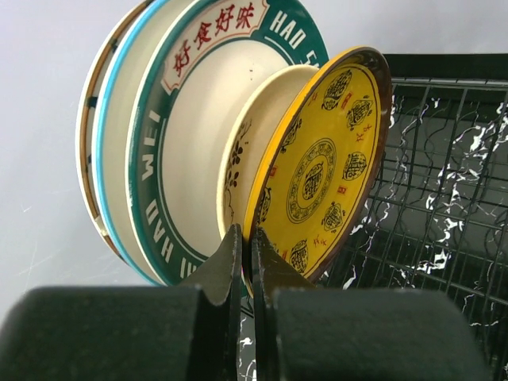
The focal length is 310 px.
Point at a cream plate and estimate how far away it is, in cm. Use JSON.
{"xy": [254, 119], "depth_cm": 18.1}
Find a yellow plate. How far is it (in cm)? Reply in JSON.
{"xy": [321, 167], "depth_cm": 20.1}
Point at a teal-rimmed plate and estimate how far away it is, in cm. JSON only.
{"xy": [178, 159], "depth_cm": 16.6}
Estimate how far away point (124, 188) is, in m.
0.140
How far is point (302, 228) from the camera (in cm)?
21.1
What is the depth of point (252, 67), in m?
0.197
